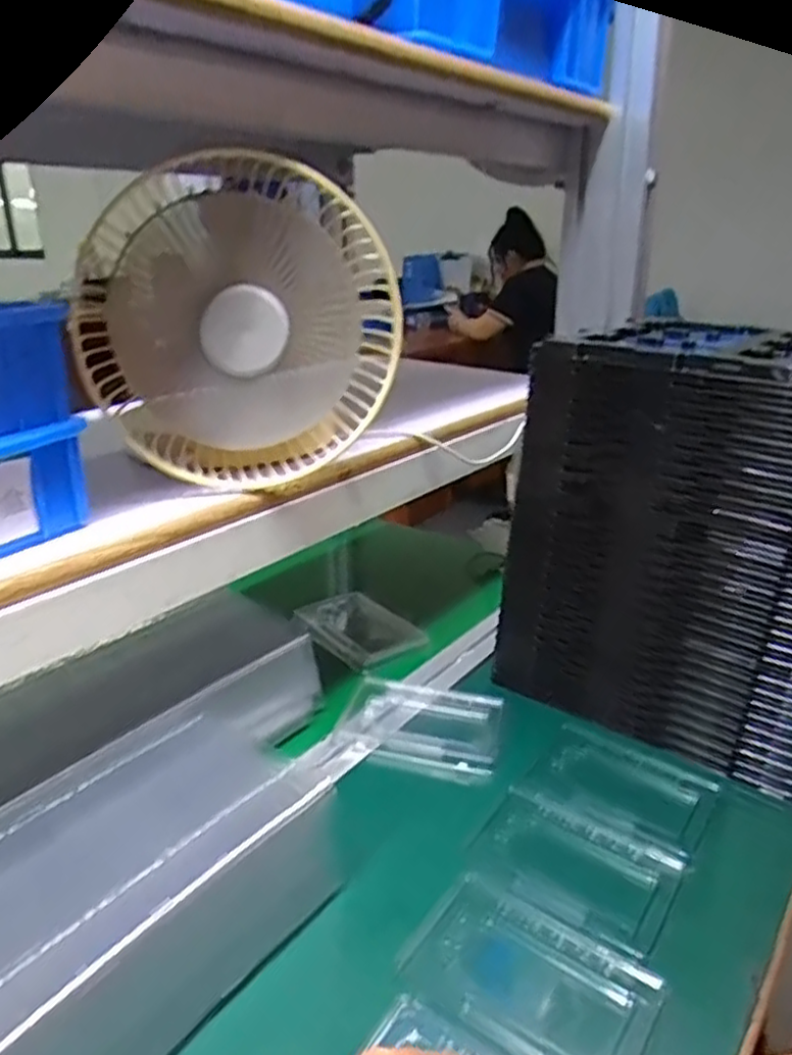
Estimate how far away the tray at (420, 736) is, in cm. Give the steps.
Edges: (341, 720), (500, 747)
Real span ≈ 13.5 cm
Span in pixels = √((500 − 341)² + (747 − 720)²) = 161 px
Focal length ≈ 740 px
Distance from the camera = focal length × real span ÷ span in pixels = 740 × 13.5 ÷ 161 = 62.0 cm
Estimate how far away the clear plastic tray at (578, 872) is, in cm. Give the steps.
Edges: (484, 825), (670, 910)
Real span ≈ 13.4 cm
Span in pixels = √((670 − 484)² + (910 − 825)²) = 205 px
Distance from the camera = focal length × real span ÷ span in pixels = 740 × 13.4 ÷ 205 = 48.4 cm
